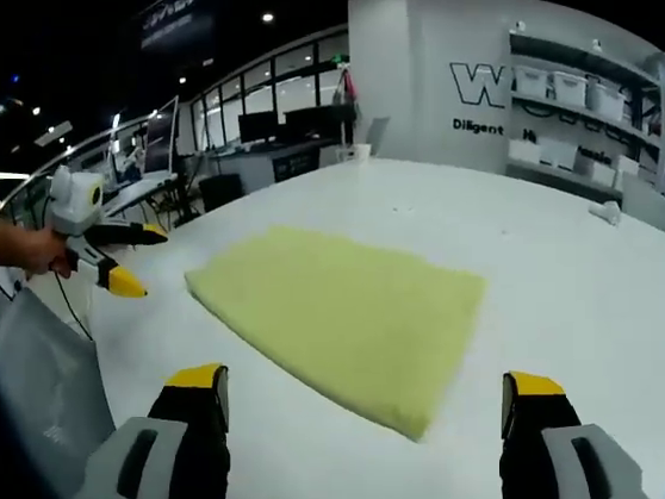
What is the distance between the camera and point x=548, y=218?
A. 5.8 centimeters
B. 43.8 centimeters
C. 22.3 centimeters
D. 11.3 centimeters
B
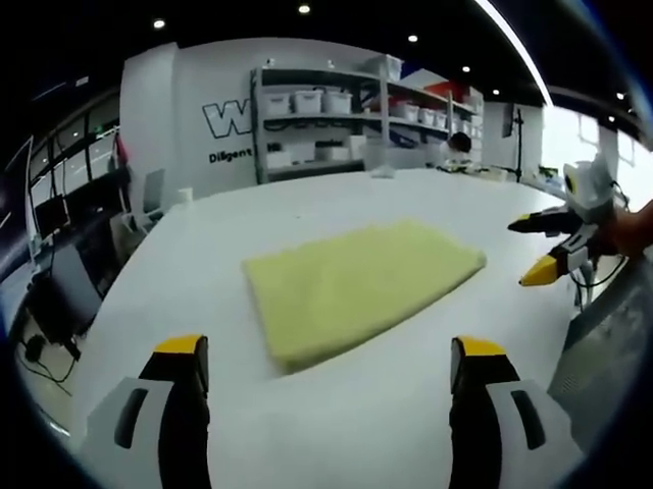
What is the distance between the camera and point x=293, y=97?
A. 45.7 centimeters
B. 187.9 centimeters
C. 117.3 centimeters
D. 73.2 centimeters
B
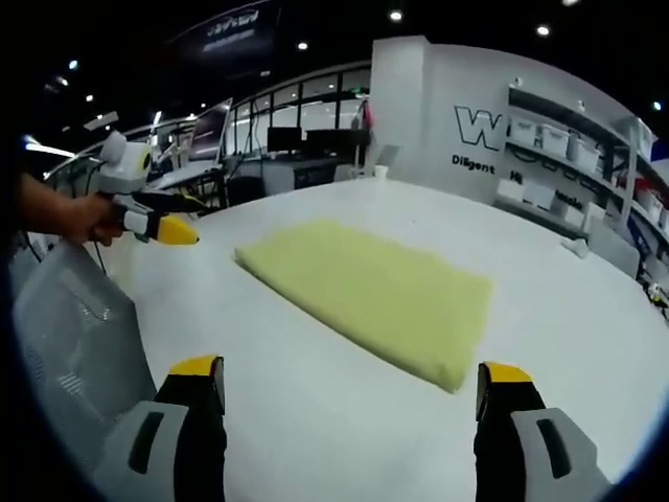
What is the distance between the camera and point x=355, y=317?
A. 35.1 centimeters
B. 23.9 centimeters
B
